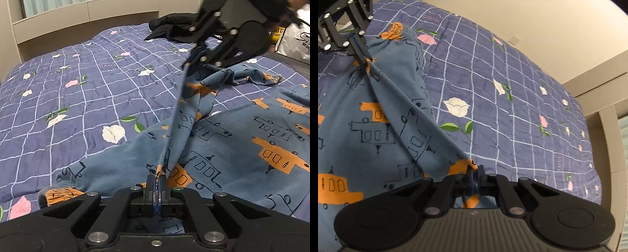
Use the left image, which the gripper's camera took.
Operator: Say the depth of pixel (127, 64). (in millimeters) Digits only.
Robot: 644
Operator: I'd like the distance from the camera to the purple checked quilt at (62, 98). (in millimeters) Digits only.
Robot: 468
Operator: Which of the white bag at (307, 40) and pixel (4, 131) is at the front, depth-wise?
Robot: pixel (4, 131)
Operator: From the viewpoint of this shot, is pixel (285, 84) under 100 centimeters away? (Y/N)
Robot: Y
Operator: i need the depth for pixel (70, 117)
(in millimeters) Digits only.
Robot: 381
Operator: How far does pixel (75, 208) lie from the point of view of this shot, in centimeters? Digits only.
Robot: 8.2
